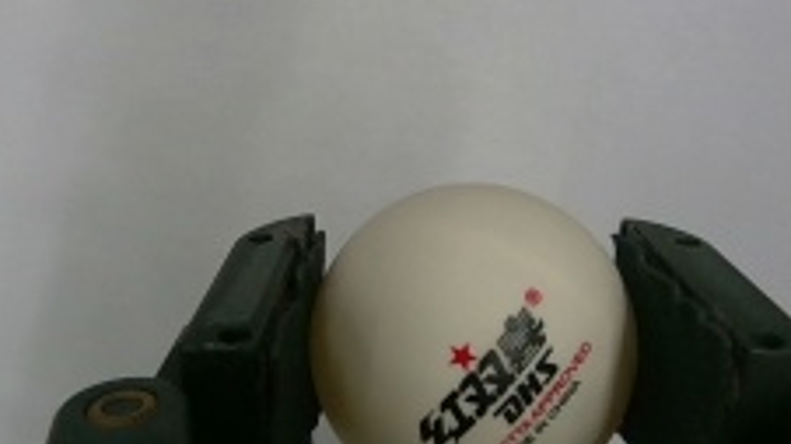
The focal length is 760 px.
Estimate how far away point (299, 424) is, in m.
0.08
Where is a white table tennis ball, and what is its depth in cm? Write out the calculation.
Location: (470, 351)
Edges: (313, 347), (635, 347)
Size in pixels = 635 - 313 = 322 px
True size ≈ 3.3 cm
Distance = focal length * true size / size in pixels = 760 * 3.3 / 322 = 7.8 cm
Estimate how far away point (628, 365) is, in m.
0.08
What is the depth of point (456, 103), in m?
0.22
